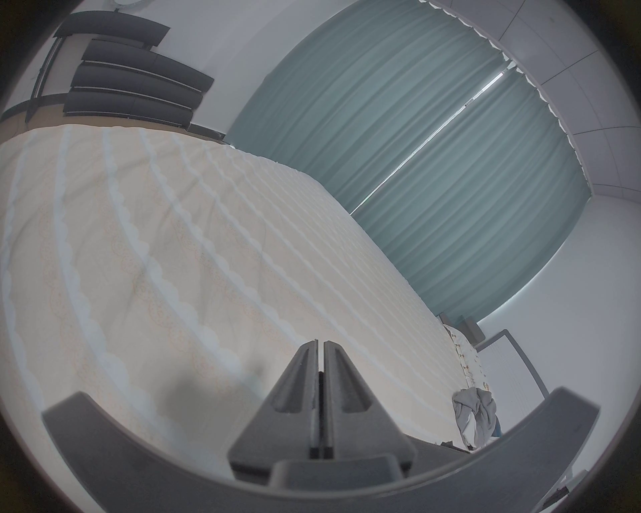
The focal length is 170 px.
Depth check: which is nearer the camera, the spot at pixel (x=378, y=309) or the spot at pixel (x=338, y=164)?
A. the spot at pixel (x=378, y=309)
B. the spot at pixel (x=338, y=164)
A
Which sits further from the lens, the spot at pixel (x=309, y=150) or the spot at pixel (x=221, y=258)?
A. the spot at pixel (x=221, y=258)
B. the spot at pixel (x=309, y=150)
B
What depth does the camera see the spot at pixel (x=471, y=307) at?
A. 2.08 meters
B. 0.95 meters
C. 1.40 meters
C
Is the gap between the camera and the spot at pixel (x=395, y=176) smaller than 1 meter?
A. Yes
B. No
B
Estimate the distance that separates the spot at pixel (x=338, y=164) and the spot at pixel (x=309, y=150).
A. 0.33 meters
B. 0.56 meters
A
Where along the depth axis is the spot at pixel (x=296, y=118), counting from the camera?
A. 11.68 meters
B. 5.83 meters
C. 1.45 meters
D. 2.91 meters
C
